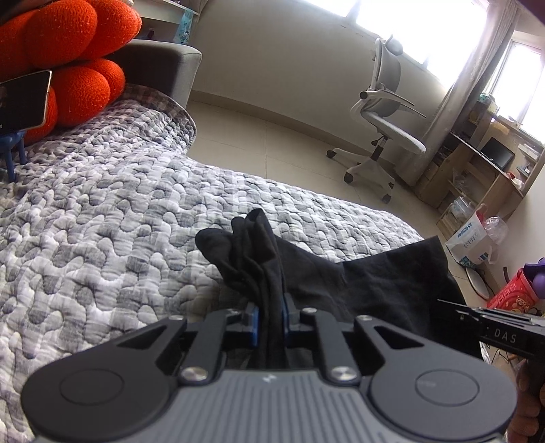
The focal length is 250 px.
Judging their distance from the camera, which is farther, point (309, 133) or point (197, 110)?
point (309, 133)

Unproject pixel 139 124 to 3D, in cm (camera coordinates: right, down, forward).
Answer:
(-23.0, -20.7, 37.9)

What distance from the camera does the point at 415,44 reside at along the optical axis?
142.7 centimetres

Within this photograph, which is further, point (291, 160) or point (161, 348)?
point (291, 160)

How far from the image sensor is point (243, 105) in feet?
6.08

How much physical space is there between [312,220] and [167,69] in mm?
462

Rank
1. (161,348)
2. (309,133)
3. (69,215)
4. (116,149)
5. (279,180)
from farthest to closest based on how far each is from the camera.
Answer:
(309,133) → (279,180) → (116,149) → (69,215) → (161,348)

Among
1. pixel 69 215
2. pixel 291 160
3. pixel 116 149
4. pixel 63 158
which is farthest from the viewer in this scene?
pixel 291 160

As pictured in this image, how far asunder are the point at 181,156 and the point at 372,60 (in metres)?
2.08

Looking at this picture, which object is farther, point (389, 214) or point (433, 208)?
point (433, 208)

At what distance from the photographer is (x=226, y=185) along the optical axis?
30.7 centimetres

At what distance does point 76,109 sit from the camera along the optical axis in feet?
0.88

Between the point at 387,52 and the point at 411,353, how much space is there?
1.94m

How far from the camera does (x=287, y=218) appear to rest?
0.29 meters

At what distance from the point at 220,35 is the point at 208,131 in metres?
0.89

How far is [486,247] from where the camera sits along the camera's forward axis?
1.25 metres

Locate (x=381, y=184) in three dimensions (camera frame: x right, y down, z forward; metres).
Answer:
(0.802, -0.399, 1.659)

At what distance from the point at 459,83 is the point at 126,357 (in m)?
2.56

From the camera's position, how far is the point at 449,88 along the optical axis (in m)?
1.58

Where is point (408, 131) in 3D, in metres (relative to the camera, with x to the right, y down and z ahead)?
(1.255, -0.970, 1.879)

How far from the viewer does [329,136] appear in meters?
2.05

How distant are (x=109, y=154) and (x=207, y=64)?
1.85 meters

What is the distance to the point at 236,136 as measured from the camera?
4.922 feet
